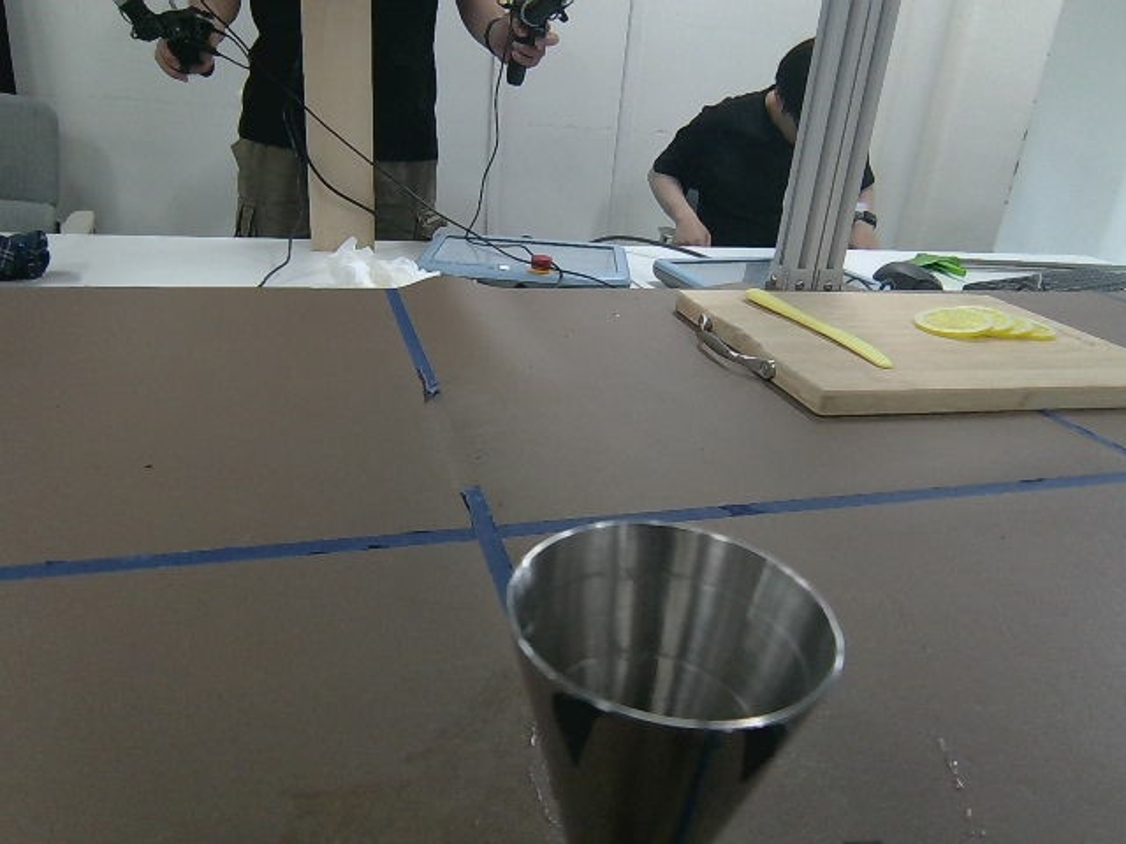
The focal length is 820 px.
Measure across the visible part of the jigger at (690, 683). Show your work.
Physical size ≈ 4.2 cm
Opposite edges: (525, 683), (831, 683)
Size in the image = 831 − 525 = 306 px
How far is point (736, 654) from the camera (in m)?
0.137
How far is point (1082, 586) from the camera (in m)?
0.354
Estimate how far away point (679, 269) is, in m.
1.195
